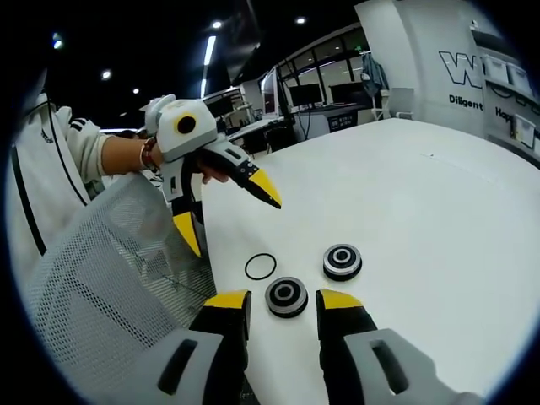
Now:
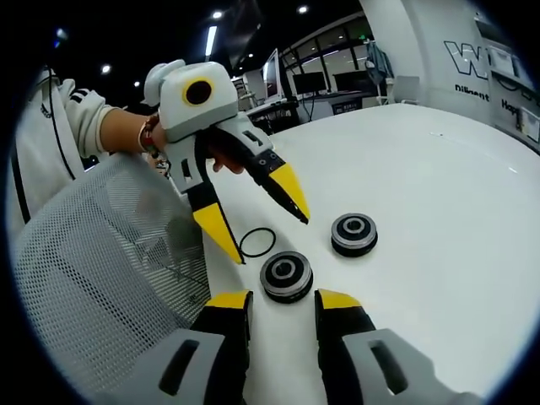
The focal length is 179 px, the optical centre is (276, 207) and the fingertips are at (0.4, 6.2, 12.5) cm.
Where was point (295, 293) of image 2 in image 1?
[294, 310]
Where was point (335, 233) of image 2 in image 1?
[326, 261]
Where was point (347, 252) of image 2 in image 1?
[336, 277]
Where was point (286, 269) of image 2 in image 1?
[286, 292]
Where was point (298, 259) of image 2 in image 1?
[295, 283]
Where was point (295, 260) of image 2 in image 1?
[293, 284]
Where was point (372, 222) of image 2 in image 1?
[357, 251]
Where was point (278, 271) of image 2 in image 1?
[279, 293]
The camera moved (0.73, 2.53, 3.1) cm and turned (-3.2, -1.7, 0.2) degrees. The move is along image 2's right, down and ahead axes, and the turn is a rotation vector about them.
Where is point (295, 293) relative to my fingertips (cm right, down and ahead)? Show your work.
Same point in image 1: (294, 310)
Lens distortion: too large to triangulate
Estimated depth: about 12.0 cm
Right of the camera: about 1.3 cm
Down from the camera: about 6.3 cm
From the fingertips = (right, down, depth) - fingertips = (1.3, 6.3, 12.0) - (0.4, 6.2, 12.5) = (0.9, 0.1, -0.5) cm
Between the fingers? yes
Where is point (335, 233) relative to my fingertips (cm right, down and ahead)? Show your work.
Same point in image 1: (326, 261)
Lens distortion: too large to triangulate
Estimated depth: about 15.1 cm
Right of the camera: about 5.2 cm
Down from the camera: about 2.3 cm
From the fingertips = (right, down, depth) - fingertips = (5.2, 2.3, 15.1) - (0.4, 6.2, 12.5) = (4.8, -3.9, 2.6) cm
Between the fingers? no
